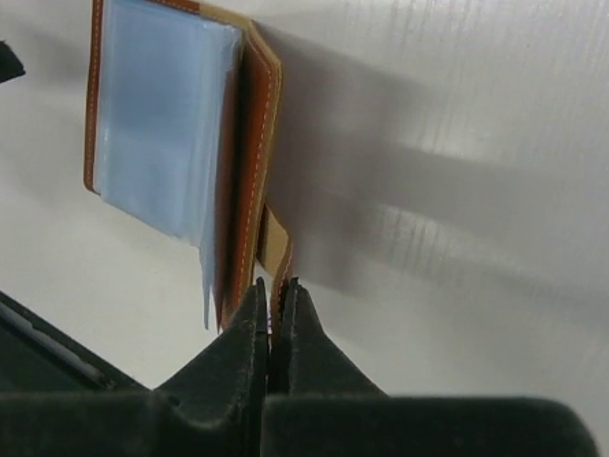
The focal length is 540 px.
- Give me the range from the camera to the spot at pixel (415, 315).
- 7.8 in
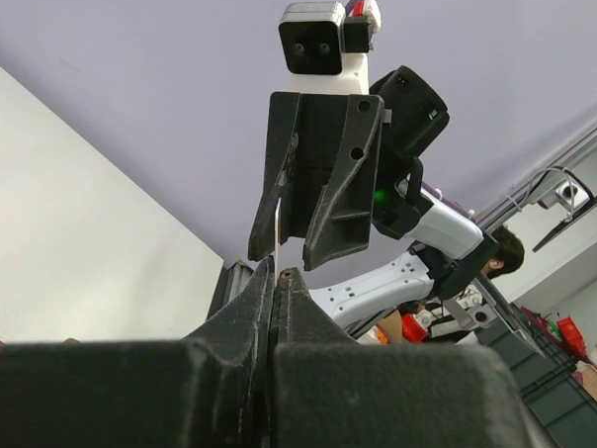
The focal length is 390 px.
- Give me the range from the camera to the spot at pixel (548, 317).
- 103.8 in
